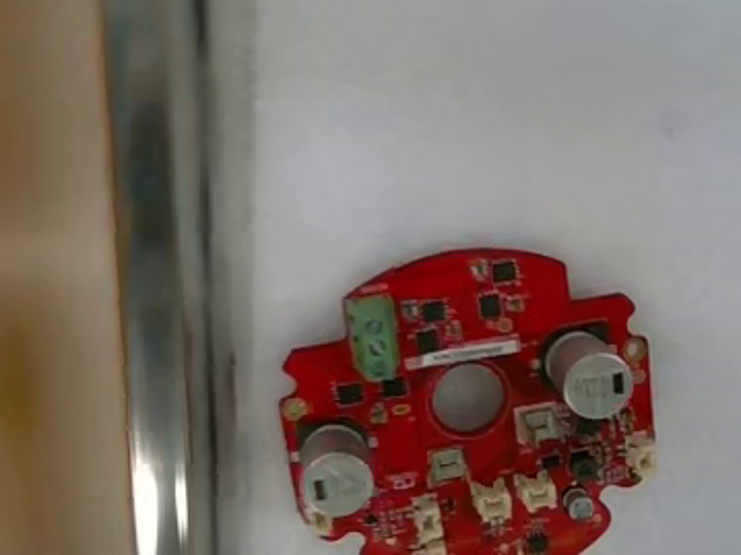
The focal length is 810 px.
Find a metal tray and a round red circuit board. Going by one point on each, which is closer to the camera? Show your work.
Metal tray: pixel (145, 194), depth ≈ 15.5 cm
Round red circuit board: pixel (465, 409), depth ≈ 19.8 cm
Compare the depths: 15.5 < 19.8
Closer: metal tray
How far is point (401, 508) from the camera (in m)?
0.20
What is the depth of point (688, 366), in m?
0.21
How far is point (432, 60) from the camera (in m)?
0.18
